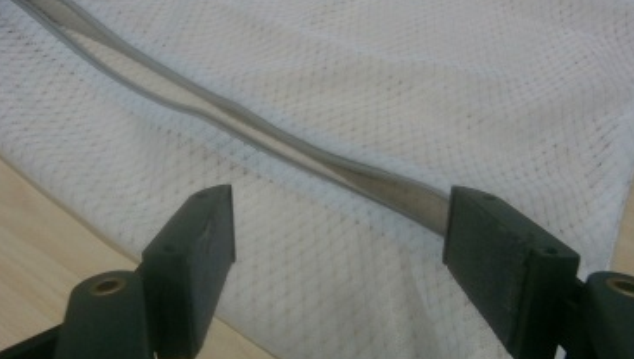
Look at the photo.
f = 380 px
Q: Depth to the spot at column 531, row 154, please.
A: approx. 0.20 meters
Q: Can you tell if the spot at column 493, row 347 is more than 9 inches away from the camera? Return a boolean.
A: false
